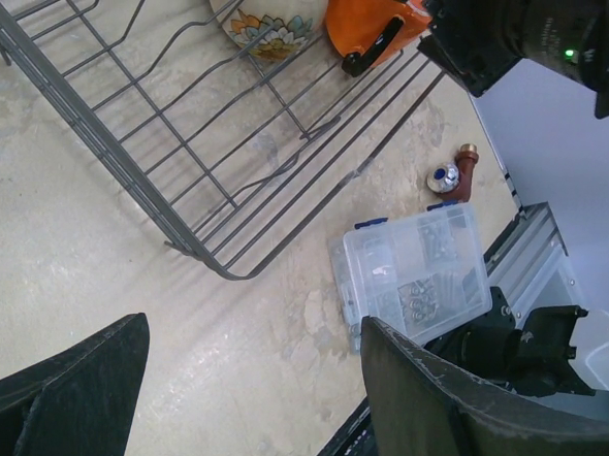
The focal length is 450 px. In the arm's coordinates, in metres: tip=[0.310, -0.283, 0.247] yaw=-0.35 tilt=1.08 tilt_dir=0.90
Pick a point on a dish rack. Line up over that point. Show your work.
Dish rack: pixel (234, 138)
Spot straight below the gripper: (111, 319)
Error right in the picture ≈ 0.101 m
Error up in the picture ≈ 0.168 m
Picture right, in the arm's axes = (cos(yaw), sin(yaw)) = (cos(-0.35), sin(-0.35)) = (0.939, -0.343)
Picture up, in the arm's axes = (-sin(yaw), cos(yaw)) = (0.343, 0.939)
Move = error right × picture right + error up × picture up = 0.101 × (0.939, -0.343) + 0.168 × (0.343, 0.939) = (0.152, 0.123) m
New position = tip + move = (0.310, -0.283) + (0.152, 0.123) = (0.462, -0.160) m
Length of the move = √(0.152² + 0.123²) = 0.196 m
Lined up before moving (within 0.02 m)? 0.196 ≥ 0.02, so no
